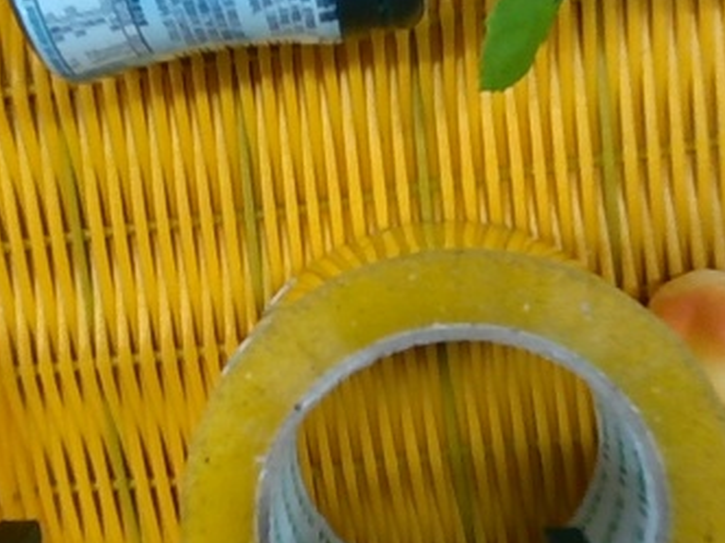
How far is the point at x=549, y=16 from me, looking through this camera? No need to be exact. The point at x=549, y=16 sits about 17 cm away.
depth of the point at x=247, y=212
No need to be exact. Estimated at 21 cm.
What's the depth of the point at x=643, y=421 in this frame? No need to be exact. Roughly 16 cm from the viewpoint.
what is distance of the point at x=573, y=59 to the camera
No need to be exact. The point at x=573, y=59 sits about 20 cm away.
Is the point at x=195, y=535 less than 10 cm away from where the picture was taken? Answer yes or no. no
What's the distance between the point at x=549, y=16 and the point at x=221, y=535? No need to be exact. roughly 13 cm
